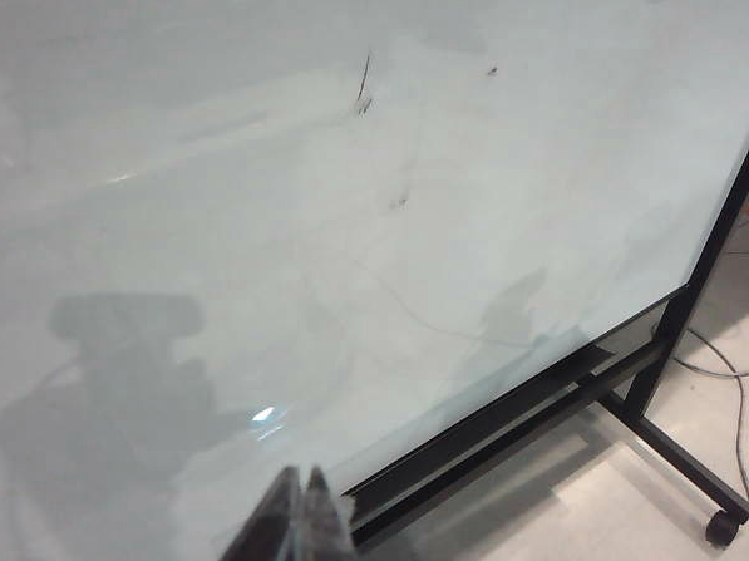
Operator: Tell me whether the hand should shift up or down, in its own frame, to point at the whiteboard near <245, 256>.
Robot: Move the gripper down.
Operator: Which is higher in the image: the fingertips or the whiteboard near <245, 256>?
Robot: The whiteboard near <245, 256> is higher in the image.
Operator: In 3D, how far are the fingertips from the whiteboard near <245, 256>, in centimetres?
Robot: 29.2 centimetres in a straight line.
